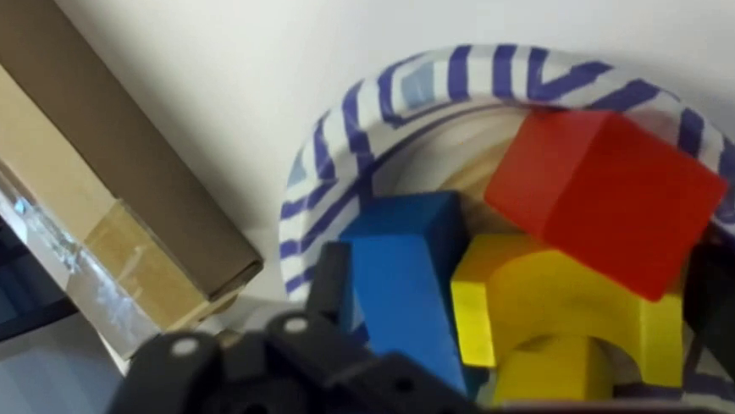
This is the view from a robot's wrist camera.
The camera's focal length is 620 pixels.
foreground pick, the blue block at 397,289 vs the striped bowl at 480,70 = striped bowl
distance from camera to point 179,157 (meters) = 0.317
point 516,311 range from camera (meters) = 0.177
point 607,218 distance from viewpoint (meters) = 0.134
